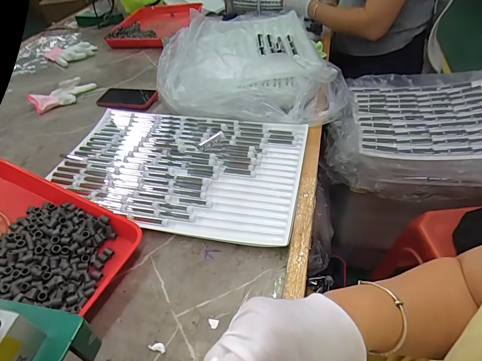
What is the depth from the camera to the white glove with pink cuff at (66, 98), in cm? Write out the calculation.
Opposite edges: (34, 106), (95, 83)
Physical size across the view ≈ 18.4 cm
Size in pixels = √((95 − 34)² + (106 − 83)²) = 65 px
Focal length ≈ 320 px
Distance from the camera = focal length × physical size ÷ size in pixels = 320 × 18.4 ÷ 65 = 90.6 cm
